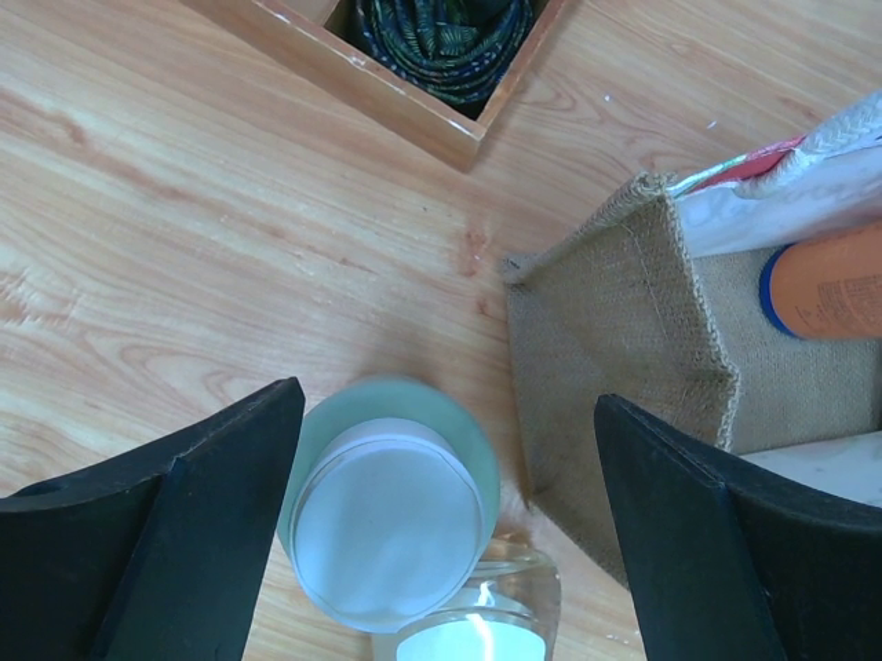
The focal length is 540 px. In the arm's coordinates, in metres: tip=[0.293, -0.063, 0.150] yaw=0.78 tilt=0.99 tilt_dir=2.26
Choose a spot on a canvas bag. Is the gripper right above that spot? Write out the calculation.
Canvas bag: at (616, 313)
Where the gripper would land: (441, 401)
Error right in the picture ≈ 0.059 m
Error up in the picture ≈ 0.030 m
Picture right, in the arm's axes = (cos(yaw), sin(yaw)) = (cos(0.78), sin(0.78)) = (0.711, 0.703)
Picture up, in the arm's axes = (-sin(yaw), cos(yaw)) = (-0.703, 0.711)
Move = error right * picture right + error up * picture up = 0.059 * (0.711, 0.703) + 0.030 * (-0.703, 0.711) = (0.021, 0.063) m
Target = tip + move = (0.293, -0.063) + (0.021, 0.063) = (0.314, 0.000) m
Length of the move = sqrt(0.021^2 + 0.063^2) = 0.066 m
Lined up (within 0.02 m)? 0.066 >= 0.02, so no
